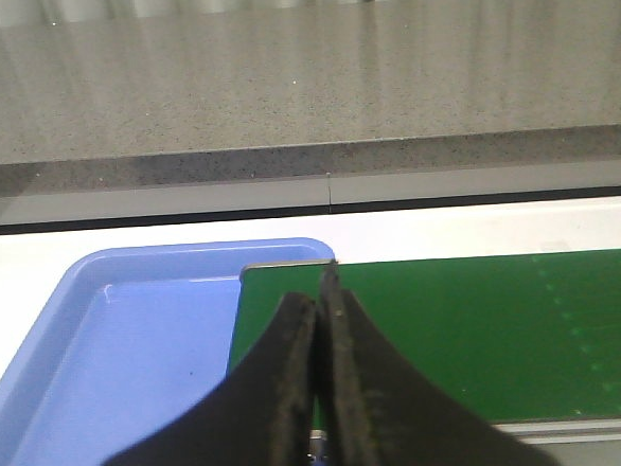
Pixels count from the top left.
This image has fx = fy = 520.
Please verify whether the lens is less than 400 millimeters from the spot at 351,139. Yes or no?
no
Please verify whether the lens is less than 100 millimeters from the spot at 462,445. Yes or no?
yes
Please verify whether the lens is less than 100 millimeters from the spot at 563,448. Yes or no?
no
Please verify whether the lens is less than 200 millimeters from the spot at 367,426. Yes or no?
yes
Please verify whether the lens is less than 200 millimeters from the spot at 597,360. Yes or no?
no
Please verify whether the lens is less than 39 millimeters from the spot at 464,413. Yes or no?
no
